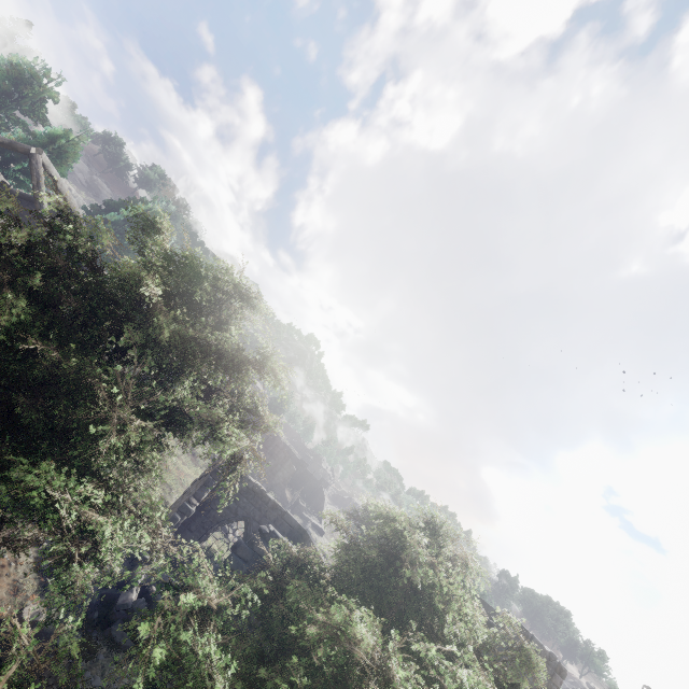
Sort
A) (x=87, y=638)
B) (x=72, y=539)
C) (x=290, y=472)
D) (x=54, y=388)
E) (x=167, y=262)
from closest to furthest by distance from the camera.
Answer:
(x=72, y=539)
(x=54, y=388)
(x=167, y=262)
(x=87, y=638)
(x=290, y=472)

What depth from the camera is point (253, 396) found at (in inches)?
392

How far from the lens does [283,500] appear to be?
45906 mm

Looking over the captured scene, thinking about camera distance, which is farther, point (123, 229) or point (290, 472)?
point (290, 472)

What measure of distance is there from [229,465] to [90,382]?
3.11m

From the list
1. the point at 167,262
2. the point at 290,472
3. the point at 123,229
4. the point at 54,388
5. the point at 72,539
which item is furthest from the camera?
the point at 290,472

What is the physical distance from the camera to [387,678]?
10.7 feet

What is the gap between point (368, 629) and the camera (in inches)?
113

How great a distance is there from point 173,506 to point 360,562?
11.4 m

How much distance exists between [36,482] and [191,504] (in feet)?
37.1

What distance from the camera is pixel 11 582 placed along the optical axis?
8758 mm

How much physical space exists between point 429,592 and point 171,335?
6.74m

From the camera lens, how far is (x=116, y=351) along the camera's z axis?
870cm

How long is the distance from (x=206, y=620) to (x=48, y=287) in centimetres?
588

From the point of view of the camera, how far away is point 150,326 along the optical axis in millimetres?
6918

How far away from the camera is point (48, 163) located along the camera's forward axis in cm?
1619

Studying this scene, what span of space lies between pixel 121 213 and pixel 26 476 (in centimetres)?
3497

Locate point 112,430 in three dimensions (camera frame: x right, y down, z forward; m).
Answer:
(-3.54, 1.30, 5.25)

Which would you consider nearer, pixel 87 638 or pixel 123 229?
pixel 87 638

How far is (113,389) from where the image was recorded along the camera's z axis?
5.34 metres

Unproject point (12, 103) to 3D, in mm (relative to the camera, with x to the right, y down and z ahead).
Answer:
(-25984, -18825, 26953)

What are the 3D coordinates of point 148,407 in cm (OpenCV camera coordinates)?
(-392, 126, 687)

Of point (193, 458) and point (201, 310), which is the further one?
point (193, 458)
